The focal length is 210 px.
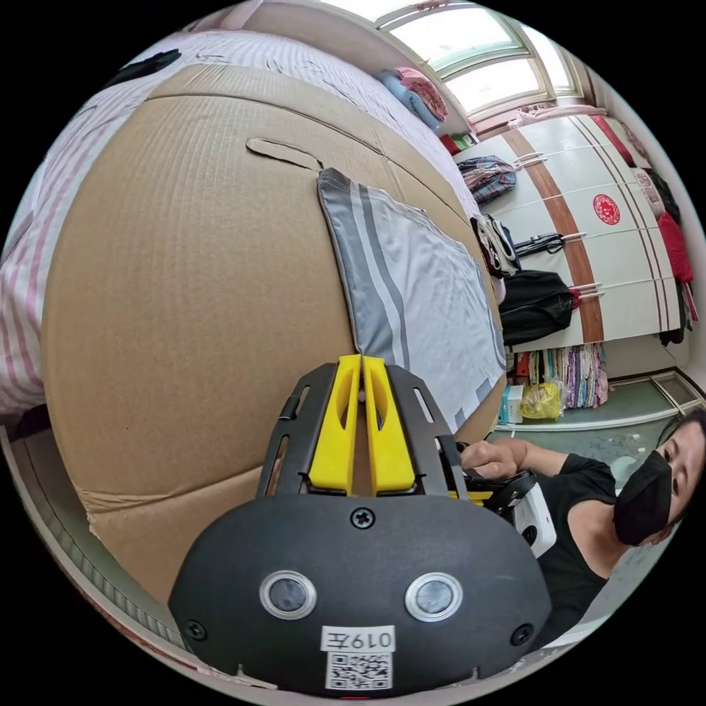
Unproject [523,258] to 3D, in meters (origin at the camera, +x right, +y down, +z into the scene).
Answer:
(1.926, -1.157, 1.759)

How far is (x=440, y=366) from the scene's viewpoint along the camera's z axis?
37.1 centimetres

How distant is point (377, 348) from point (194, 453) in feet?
0.735

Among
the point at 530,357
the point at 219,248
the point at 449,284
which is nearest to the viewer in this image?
the point at 219,248

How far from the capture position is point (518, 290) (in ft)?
5.833

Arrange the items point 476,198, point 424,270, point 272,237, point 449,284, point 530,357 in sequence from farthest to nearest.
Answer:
1. point 530,357
2. point 476,198
3. point 449,284
4. point 424,270
5. point 272,237

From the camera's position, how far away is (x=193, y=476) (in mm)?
120

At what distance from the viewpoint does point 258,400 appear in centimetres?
16.8

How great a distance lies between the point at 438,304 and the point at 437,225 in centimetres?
30.6

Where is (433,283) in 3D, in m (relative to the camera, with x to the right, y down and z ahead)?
(0.158, -0.154, 0.392)

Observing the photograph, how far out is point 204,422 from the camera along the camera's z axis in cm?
13.5

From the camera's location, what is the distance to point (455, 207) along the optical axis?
0.752m

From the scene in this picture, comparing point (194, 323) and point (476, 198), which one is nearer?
point (194, 323)

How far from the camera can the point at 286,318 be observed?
195 mm

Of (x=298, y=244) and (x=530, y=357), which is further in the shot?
(x=530, y=357)

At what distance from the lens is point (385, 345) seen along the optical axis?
26.7 cm

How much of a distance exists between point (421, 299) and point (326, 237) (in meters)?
0.199

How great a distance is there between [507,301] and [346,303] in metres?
2.398

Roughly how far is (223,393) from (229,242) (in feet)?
0.467

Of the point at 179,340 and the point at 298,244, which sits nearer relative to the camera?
the point at 179,340

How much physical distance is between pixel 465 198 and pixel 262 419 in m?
1.785

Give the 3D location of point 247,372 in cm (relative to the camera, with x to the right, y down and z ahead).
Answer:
(-9.5, 1.2, 16.5)

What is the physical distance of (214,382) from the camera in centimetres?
14.5
